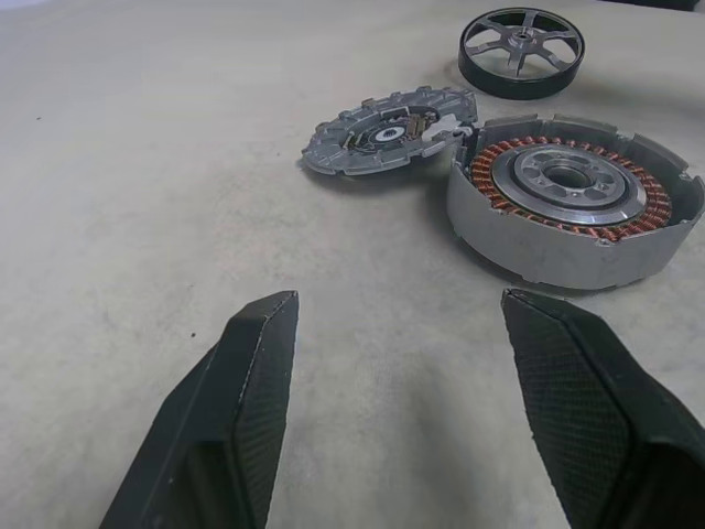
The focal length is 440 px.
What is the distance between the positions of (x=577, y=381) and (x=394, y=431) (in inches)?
2.34

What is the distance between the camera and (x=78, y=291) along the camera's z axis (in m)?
0.158

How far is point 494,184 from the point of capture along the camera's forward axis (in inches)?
6.72

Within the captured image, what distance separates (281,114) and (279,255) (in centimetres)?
13.2

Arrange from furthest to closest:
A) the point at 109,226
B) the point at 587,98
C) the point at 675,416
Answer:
1. the point at 587,98
2. the point at 109,226
3. the point at 675,416

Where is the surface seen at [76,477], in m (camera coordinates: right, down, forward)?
(-0.070, 0.054, 0.109)

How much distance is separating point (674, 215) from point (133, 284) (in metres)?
0.202

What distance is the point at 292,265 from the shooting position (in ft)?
0.548

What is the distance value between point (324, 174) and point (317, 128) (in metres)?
0.040

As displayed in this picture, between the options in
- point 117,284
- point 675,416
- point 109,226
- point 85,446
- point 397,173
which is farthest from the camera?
point 397,173

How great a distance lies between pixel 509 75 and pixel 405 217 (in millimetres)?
179

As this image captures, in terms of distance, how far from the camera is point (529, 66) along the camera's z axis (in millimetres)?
306

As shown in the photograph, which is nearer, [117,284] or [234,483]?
[234,483]

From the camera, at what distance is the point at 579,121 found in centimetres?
19.1

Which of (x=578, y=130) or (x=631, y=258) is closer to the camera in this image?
(x=631, y=258)

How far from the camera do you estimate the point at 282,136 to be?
9.64 inches

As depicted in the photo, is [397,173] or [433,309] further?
[397,173]

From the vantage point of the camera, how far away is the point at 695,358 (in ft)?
0.437

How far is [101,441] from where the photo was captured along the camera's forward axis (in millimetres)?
116

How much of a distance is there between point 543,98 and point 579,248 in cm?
18.0

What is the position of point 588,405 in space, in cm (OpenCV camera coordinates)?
(3.7, 2.1, 6.7)

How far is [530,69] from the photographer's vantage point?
0.303 meters

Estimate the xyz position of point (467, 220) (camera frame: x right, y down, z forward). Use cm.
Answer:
(4.3, -1.7, 16.3)
